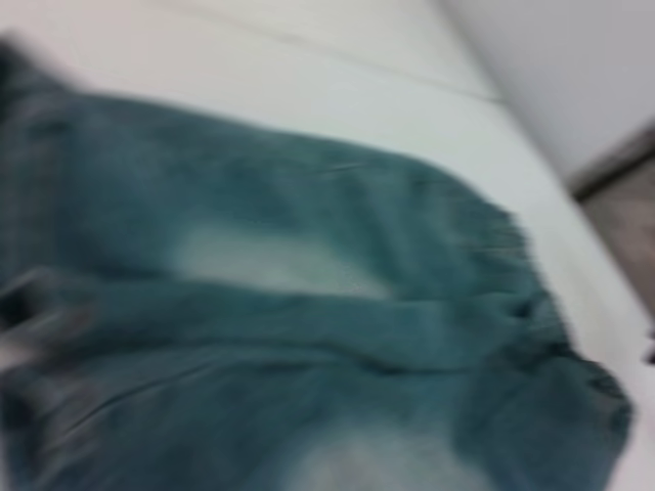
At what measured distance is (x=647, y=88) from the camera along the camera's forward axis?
0.865m

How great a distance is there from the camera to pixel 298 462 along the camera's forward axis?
11.45 inches

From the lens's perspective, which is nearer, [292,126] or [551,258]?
[292,126]

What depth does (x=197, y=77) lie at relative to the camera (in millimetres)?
425

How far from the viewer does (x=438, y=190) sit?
53.5 cm

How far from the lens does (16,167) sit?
0.917 ft

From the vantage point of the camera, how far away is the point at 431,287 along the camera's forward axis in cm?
45.7

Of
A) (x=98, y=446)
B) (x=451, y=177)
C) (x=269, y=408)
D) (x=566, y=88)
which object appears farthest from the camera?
(x=566, y=88)

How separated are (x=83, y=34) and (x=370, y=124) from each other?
0.278m

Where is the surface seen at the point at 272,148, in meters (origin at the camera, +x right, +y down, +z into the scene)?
(-0.032, -0.068, 0.420)

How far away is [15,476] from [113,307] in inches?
2.60

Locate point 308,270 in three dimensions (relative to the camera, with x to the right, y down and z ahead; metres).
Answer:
(-0.008, 0.013, 0.382)

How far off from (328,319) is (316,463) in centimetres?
7.0

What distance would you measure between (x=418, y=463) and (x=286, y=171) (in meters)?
0.201

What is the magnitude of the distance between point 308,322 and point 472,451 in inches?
5.65

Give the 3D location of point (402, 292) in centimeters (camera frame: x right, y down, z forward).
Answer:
(5.7, 3.0, 43.5)

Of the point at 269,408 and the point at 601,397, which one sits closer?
the point at 269,408

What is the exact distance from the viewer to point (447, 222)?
20.52 inches

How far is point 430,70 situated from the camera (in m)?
0.794

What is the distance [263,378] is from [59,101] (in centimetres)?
16.6

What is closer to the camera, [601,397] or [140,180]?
[140,180]

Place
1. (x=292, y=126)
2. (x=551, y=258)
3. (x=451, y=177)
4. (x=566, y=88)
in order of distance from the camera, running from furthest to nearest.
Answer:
(x=566, y=88) > (x=551, y=258) > (x=451, y=177) > (x=292, y=126)

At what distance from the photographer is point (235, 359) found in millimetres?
288
